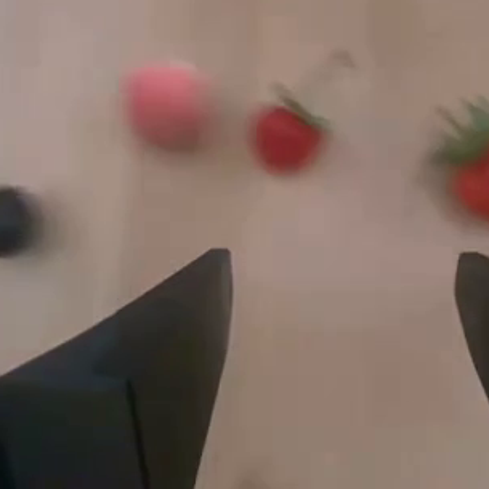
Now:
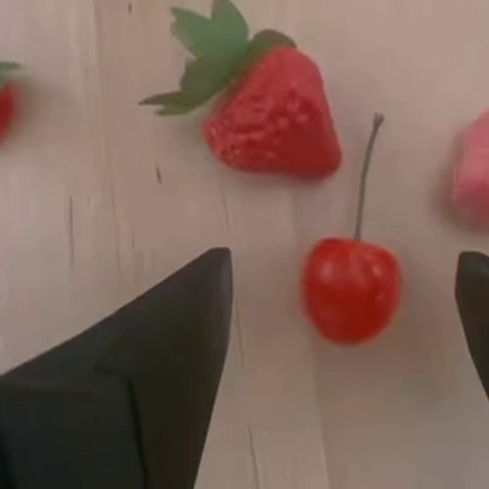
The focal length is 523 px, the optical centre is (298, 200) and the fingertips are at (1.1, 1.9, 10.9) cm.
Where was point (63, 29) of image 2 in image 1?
[353, 101]
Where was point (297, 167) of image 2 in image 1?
out of view
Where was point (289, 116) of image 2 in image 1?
out of view
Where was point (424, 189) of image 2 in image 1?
out of view
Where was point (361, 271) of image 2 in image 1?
out of view
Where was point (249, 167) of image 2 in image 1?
[483, 209]
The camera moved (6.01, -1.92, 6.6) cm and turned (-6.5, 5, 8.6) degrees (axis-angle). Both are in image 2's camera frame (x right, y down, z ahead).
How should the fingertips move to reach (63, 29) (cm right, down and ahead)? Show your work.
In image 1: (353, 101)
Lens distortion: small
With the camera's turn undone = (353, 101) rotated by (6.5, -5, -8.6) degrees = (288, 35)
Disparity in x = 288 - 63 = 225 px
Pixels from centre = 288 - 298 = -10 px
Depth = (focal length × move right - pixels from centre × move ahead) / disparity = (523 × 6.01 - (-10) × 6.6) / 225 = (3143.23 - (-66)) / 225 = 3209.23 / 225 = 14.3 cm
Right of the camera = (x - centre x) × depth / focal length = (63 - 298) × 14.3 / 523 = -6.4 cm
Down from the camera = (y - centre y) × depth / focal length = (29 - 200) × 14.3 / 523 = -4.7 cm
From the fingertips = (right, down, depth) - fingertips = (-6.4, -4.7, 14.3) - (1.1, 1.9, 10.9) = (-7.5, -6.6, 3.4) cm
Between the fingers? no
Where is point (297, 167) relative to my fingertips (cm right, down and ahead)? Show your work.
In image 1: out of view, so can't triangulate
Estimated depth ≈ 12.6 cm
Right of the camera = (x - centre x) × depth / focal length = (297 - 298) × 12.6 / 523 = 0.0 cm
Down from the camera = (y - centre y) × depth / focal length = (167 - 200) × 12.6 / 523 = -0.8 cm
From the fingertips = (right, down, depth) - fingertips = (0.0, -0.8, 12.6) - (1.1, 1.9, 10.9) = (-1.1, -2.7, 1.7) cm
Between the fingers? no
